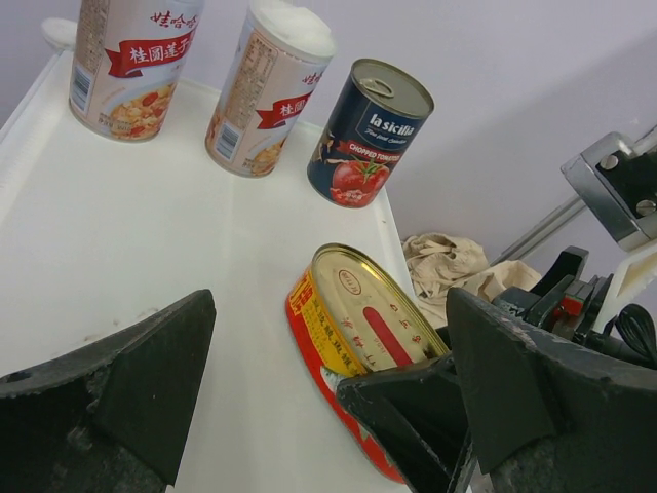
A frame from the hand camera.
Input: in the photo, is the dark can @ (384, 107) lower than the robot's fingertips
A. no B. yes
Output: A.
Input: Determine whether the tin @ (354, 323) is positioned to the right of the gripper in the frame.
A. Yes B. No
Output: A.
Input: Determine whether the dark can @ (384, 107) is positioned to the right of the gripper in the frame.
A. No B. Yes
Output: B.
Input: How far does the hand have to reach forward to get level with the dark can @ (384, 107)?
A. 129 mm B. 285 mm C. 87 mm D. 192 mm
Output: D.
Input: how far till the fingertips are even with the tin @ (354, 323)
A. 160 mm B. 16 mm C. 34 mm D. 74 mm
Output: C.
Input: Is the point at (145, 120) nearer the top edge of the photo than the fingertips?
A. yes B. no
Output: A.
